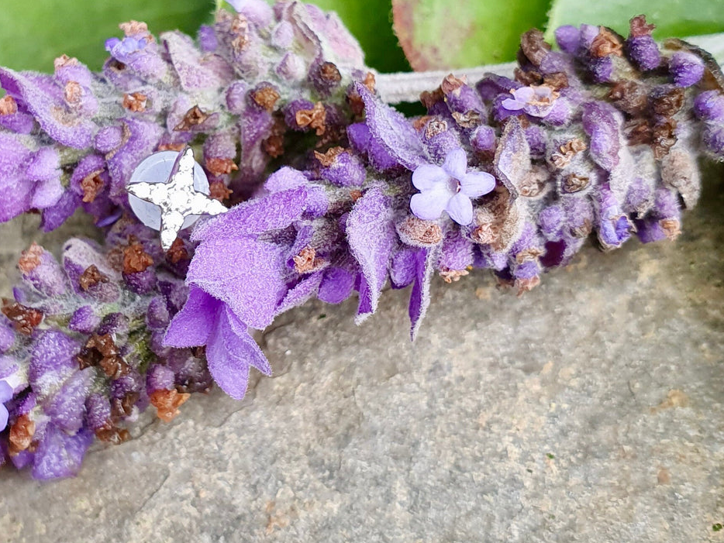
Physically, the purple petal near <372, 239> is about 1.1 cm in length.
Measured from the camera, the flower cluster near <482, 180> is 10.5 cm away.
To fit around the purple petal near <372, 239>, the fingers should spread 0.4 cm.
